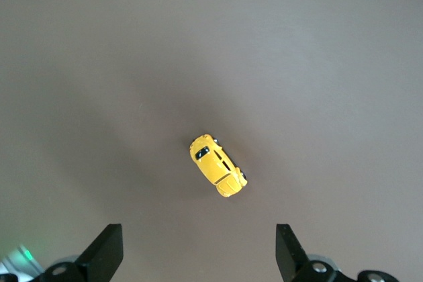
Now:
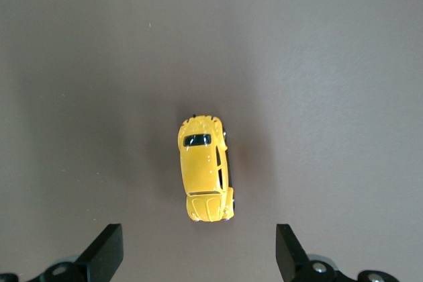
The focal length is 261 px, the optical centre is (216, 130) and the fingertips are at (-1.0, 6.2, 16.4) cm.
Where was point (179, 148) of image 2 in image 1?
[195, 162]
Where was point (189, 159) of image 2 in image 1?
[204, 165]
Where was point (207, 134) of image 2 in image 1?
[206, 146]
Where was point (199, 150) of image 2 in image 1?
[206, 157]
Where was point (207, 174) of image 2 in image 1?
[218, 167]
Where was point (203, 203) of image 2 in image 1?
[225, 184]
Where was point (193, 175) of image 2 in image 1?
[211, 173]
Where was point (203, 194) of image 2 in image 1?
[222, 179]
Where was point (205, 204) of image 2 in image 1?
[227, 184]
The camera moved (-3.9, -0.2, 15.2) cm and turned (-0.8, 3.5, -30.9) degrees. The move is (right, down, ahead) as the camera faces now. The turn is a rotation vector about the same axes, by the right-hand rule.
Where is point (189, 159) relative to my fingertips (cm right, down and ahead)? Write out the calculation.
In image 1: (204, 165)
Lens distortion: small, but there's too little parallax to triangulate reliably
Depth by eye: about 23.4 cm
Right of the camera = (x - centre x) * depth / focal length = (189 - 216) * 23.4 / 261 = -2.4 cm
Down from the camera = (y - centre y) * depth / focal length = (159 - 130) * 23.4 / 261 = 2.6 cm
From the fingertips = (right, down, depth) - fingertips = (-2.4, 2.6, 23.4) - (-1.0, 6.2, 16.4) = (-1.4, -3.6, 7.0) cm
Between the fingers? no
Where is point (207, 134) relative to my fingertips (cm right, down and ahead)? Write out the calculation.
In image 1: (206, 146)
Lens distortion: small, but there's too little parallax to triangulate reliably
Depth by eye: about 23.6 cm
Right of the camera = (x - centre x) * depth / focal length = (207 - 216) * 23.6 / 261 = -0.8 cm
Down from the camera = (y - centre y) * depth / focal length = (134 - 130) * 23.6 / 261 = 0.4 cm
From the fingertips = (right, down, depth) - fingertips = (-0.8, 0.4, 23.6) - (-1.0, 6.2, 16.4) = (0.2, -5.8, 7.2) cm
Between the fingers? no
